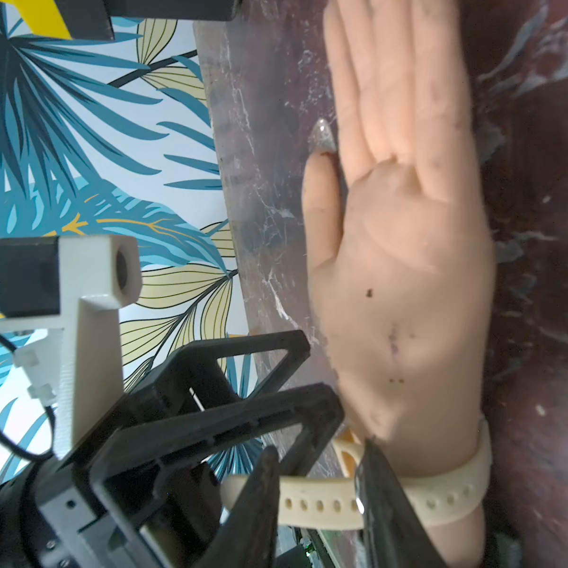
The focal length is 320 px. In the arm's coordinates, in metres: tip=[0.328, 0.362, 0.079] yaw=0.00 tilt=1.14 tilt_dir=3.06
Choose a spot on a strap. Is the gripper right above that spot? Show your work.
Strap: at (317, 503)
Going straight down, the gripper lands at: (389, 431)
Gap right in the picture ≈ -0.007 m
Gap up in the picture ≈ -0.028 m
Picture right, in the arm's axes = (cos(yaw), sin(yaw)) = (cos(0.00), sin(0.00)) = (1.000, 0.000)
Picture up, in the arm's axes = (-sin(yaw), cos(yaw)) = (0.000, 1.000)
Move = gap right · picture right + gap up · picture up = -0.007 · (1.000, 0.000) + (-0.028) · (0.000, 1.000) = (-0.007, -0.028) m
New position = tip + move = (0.328, 0.362) + (-0.007, -0.028) = (0.321, 0.334) m
Distance to move = √((-0.007)² + (-0.028)²) = 0.029 m
Lined up (within 0.02 m)? 0.029 ≥ 0.02, so no
